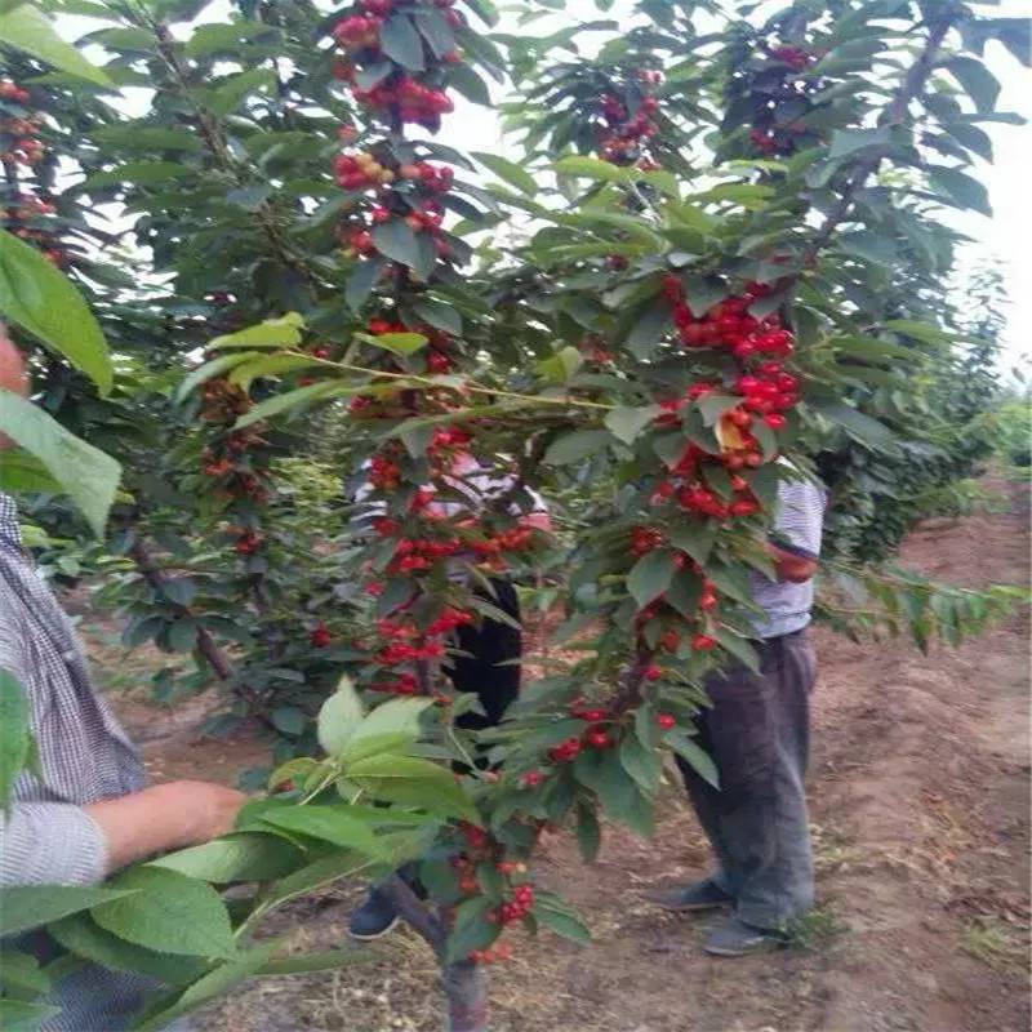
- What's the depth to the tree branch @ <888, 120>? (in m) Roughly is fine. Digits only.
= 3.4
